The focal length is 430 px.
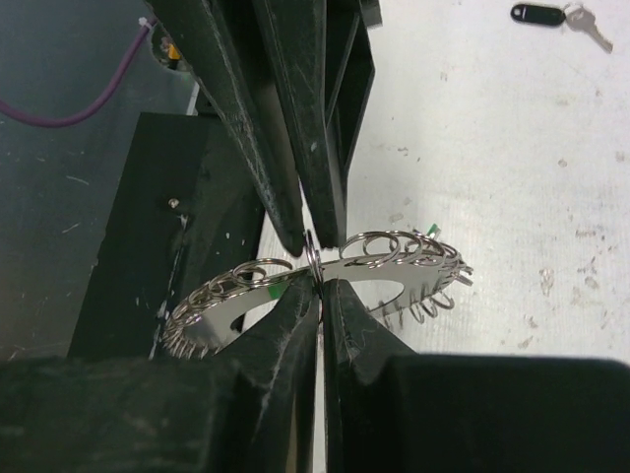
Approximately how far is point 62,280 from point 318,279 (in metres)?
0.311

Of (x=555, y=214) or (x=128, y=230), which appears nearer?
(x=555, y=214)

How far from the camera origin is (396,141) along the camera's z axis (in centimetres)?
36.7

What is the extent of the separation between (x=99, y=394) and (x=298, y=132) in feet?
0.316

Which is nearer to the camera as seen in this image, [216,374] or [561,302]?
[216,374]

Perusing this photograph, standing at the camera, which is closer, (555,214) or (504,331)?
(504,331)

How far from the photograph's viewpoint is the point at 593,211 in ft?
1.074

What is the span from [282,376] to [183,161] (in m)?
0.349

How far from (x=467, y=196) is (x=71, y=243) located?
33.9cm

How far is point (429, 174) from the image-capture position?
1.161ft

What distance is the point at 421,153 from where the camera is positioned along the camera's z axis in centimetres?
36.1

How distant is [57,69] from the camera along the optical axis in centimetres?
43.9

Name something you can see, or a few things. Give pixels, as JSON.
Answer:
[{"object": "green fleck", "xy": [277, 292]}, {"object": "keyring", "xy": [377, 269]}]

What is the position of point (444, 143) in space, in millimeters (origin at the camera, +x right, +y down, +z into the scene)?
(111, -79, 361)

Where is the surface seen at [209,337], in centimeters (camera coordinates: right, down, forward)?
(-4.4, 4.2, 17.9)

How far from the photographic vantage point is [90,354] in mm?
342

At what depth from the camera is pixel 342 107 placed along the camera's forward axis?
0.153m

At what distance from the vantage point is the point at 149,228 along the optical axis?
14.56 inches
